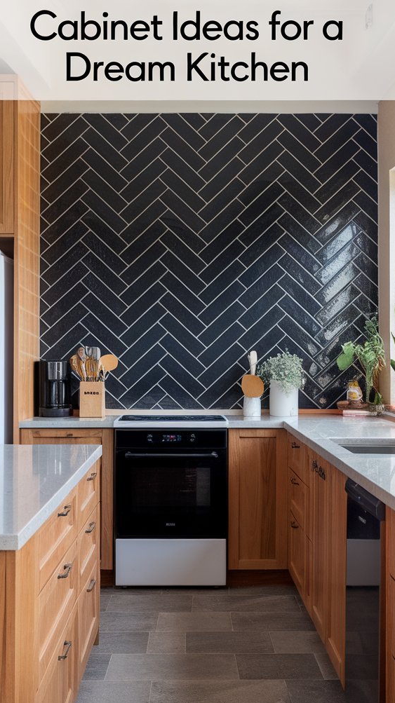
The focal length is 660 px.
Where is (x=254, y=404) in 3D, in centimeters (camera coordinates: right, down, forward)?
(33, 31, 379)

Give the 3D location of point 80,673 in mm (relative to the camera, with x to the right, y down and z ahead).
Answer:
(-395, 1083, 2235)

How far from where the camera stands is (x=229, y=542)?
3559 mm

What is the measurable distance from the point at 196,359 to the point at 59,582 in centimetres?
229

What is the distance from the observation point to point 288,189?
4026mm

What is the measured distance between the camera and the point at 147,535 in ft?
11.5

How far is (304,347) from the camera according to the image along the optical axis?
405cm

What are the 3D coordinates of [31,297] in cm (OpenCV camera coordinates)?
(-97, -32, 384)

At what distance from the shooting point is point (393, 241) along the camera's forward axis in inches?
150

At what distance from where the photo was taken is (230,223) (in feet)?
13.2

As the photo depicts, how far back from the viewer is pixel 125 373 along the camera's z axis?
4.02 metres

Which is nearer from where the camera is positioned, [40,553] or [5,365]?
[40,553]

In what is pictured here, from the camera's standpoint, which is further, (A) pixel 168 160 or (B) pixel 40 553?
(A) pixel 168 160

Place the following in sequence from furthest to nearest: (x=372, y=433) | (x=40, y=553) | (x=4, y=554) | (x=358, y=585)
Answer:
(x=372, y=433), (x=358, y=585), (x=40, y=553), (x=4, y=554)

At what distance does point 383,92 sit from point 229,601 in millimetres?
2926

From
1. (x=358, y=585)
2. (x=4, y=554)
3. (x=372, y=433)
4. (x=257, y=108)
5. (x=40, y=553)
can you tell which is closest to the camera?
(x=4, y=554)

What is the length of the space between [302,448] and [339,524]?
788 millimetres

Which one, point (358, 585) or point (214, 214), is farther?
point (214, 214)

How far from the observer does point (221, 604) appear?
3.31 metres

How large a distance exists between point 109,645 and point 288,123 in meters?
3.07

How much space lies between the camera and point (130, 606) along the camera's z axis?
10.7 ft

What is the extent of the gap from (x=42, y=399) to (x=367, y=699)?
243 centimetres

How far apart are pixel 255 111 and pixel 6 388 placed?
2.23m
